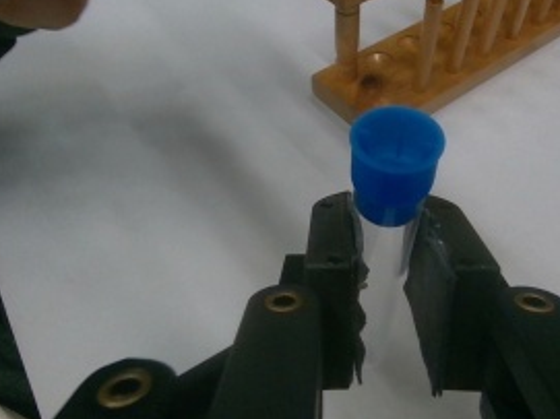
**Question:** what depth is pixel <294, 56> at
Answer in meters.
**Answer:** 0.335 meters or so.

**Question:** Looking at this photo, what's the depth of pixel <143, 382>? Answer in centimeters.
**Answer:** Depth: 6.0 centimeters.

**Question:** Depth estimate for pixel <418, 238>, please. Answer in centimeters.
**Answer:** 8.7 centimeters or so.

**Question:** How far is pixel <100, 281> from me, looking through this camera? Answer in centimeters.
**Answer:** About 23.8 centimeters from the camera.

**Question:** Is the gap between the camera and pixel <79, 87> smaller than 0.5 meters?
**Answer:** yes

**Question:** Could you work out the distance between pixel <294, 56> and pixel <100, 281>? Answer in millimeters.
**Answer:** About 205 millimeters.

